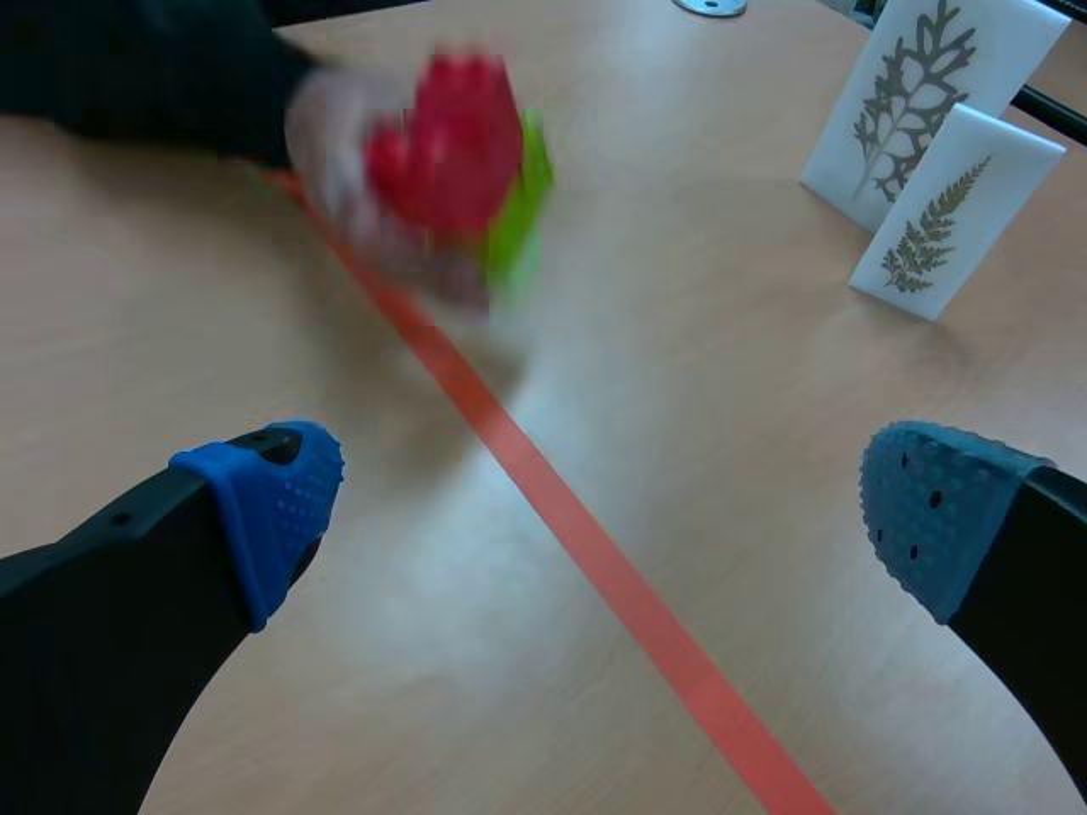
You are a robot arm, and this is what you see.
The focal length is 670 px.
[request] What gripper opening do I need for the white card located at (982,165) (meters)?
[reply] about 0.055 m
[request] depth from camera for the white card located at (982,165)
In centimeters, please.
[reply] about 33.9 cm
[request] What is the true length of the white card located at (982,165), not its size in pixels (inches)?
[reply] about 4.4 in
